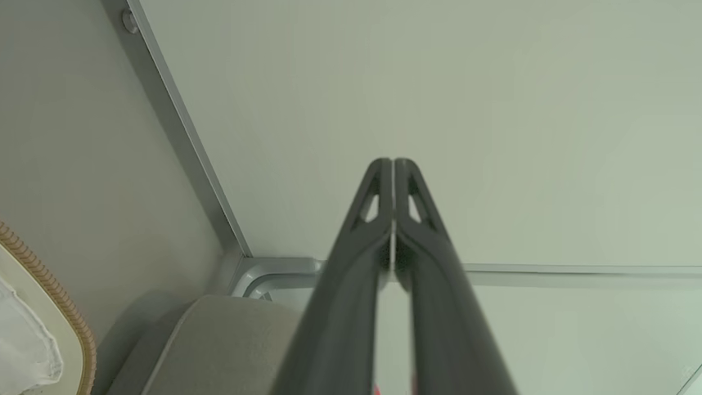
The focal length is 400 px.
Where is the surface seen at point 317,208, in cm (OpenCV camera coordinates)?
(-6.3, 2.1, 81.3)

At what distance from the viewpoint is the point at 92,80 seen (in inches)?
23.46

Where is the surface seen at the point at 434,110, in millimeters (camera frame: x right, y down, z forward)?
(135, -139, 619)

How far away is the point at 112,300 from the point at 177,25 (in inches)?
17.26

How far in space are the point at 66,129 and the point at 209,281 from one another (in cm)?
46.3

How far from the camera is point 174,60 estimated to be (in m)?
0.631

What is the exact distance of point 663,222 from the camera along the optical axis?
0.683m

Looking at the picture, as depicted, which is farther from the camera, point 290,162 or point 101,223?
point 290,162

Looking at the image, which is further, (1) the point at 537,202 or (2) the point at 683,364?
(2) the point at 683,364

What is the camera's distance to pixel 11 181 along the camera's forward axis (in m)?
0.496

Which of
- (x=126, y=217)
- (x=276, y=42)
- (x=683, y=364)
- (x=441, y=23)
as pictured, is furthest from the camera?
(x=683, y=364)

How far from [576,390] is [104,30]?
1.394m

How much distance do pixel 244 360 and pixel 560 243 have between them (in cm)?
61.1

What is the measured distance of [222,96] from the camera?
664 millimetres

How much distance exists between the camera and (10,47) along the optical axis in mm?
477

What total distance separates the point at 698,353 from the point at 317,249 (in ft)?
3.152

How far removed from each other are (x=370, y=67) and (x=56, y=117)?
1.444 feet

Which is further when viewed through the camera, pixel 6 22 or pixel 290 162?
pixel 290 162

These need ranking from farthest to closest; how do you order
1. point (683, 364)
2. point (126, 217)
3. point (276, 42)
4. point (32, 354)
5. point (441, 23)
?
point (683, 364)
point (126, 217)
point (276, 42)
point (441, 23)
point (32, 354)

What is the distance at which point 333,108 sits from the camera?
0.645 m

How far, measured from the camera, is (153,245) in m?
0.747

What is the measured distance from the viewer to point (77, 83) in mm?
574

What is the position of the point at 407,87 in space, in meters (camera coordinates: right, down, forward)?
(0.090, -0.172, 0.598)
